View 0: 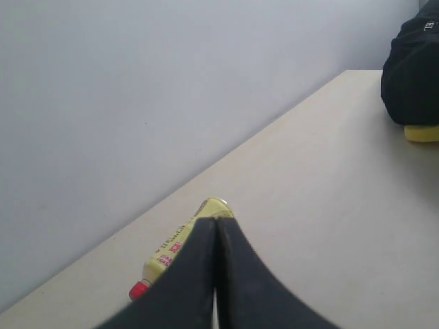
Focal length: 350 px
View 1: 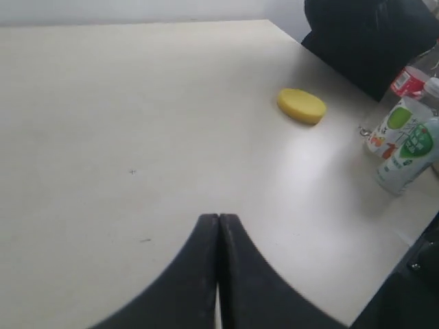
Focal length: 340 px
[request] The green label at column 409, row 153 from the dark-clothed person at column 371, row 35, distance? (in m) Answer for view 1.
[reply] 0.338 metres.
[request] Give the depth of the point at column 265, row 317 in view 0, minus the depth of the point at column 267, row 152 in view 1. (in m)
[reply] -0.511 metres.
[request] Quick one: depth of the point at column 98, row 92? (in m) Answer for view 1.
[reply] 0.545 metres.
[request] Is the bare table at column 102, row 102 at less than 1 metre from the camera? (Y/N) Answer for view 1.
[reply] Y.
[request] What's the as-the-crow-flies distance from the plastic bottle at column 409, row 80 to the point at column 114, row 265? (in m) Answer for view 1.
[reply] 0.553 metres.
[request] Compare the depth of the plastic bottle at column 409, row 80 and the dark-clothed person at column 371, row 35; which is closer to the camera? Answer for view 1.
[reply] The plastic bottle.
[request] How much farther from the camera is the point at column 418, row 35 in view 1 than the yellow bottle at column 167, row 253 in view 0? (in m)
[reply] 0.203 metres.
